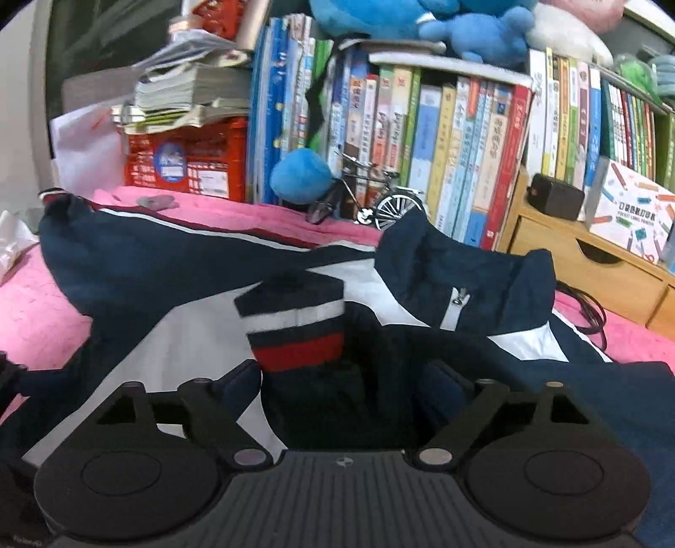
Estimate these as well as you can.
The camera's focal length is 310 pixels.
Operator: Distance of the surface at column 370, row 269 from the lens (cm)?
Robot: about 28.6 cm
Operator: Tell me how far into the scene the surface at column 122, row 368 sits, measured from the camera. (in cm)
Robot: about 17.0 cm
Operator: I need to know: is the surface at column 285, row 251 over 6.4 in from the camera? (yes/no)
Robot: yes
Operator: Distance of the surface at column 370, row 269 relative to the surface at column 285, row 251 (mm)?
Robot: about 87 mm
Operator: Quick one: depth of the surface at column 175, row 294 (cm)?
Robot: about 24.0 cm
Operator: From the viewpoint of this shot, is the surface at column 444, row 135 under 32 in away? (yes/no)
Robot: yes
